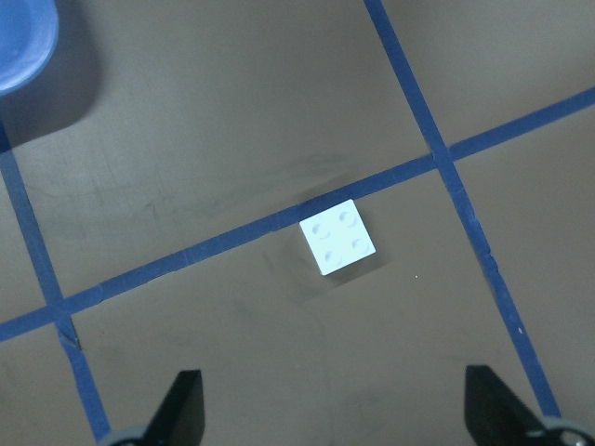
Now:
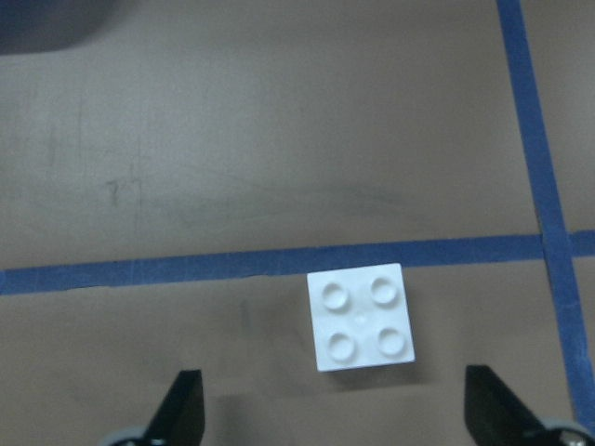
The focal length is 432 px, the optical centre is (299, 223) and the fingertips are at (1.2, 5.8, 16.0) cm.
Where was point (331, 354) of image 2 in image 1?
[327, 264]
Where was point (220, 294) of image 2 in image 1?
[247, 252]
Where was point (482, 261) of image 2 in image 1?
[400, 181]
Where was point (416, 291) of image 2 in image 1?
[366, 211]
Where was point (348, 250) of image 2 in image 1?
[318, 200]
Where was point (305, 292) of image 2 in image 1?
[301, 233]
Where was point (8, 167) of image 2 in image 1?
[73, 217]
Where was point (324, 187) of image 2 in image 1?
[290, 164]
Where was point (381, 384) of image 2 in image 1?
[361, 273]
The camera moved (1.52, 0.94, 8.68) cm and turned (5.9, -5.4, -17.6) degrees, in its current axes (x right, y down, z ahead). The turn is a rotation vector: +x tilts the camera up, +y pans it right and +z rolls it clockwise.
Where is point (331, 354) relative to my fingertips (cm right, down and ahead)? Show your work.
Same point in image 1: (327, 264)
Lens distortion: small
Without the rotation = (327, 264) rotated by (-5.9, 5.4, 17.6) degrees = (347, 322)
Shift in y = 322 − 354 = -32 px
Pixels from centre = 322 − 223 = 99 px
Depth = (focal length × move down − pixels from centre × move ahead) / shift = (432 × 0.94 − 99 × 8.68) / (-32) = (406.08 − 859.32) / (-32) = -453.24 / (-32) = 14.2 cm
Right of the camera = (x − centre x) × depth / focal length = (331 − 299) × 14.2 / 432 = 1.1 cm
Down from the camera = (y − centre y) × depth / focal length = (354 − 223) × 14.2 / 432 = 4.3 cm
Offset = (right, down, depth) − fingertips = (1.1, 4.3, 14.2) − (1.2, 5.8, 16.0) = (-0.1, -1.5, -1.8) cm
Would closing now pinch that exact spot? maybe
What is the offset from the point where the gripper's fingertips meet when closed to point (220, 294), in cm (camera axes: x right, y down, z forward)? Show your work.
Same point in image 1: (247, 252)
Lens distortion: small
Without the rotation = (247, 252) rotated by (-5.9, 5.4, 17.6) degrees = (274, 285)
Shift in x = 274 − 220 = 54 px
Pixels from centre = 274 − 299 = -25 px
Depth = (focal length × move right − pixels from centre × move ahead) / shift = (432 × 1.52 − (-25) × 8.68) / 54 = (656.64 − (-217)) / 54 = 873.64 / 54 = 16.2 cm
Right of the camera = (x − centre x) × depth / focal length = (220 − 299) × 16.2 / 432 = -3.0 cm
Down from the camera = (y − centre y) × depth / focal length = (294 − 223) × 16.2 / 432 = 2.7 cm
Offset = (right, down, depth) − fingertips = (-3.0, 2.7, 16.2) − (1.2, 5.8, 16.0) = (-4.2, -3.1, 0.2) cm
Would closing now pinch that exact spot? no
